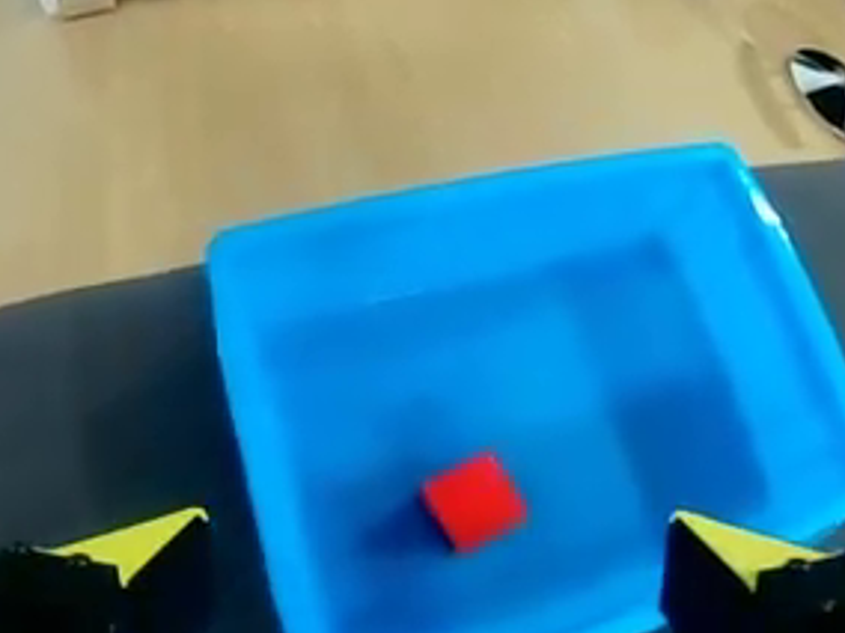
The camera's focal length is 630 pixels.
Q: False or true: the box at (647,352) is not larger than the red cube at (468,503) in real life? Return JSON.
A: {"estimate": "false"}
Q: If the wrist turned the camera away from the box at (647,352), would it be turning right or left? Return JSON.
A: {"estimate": "left"}
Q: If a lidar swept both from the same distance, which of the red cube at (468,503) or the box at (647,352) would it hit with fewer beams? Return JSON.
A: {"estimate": "the red cube"}
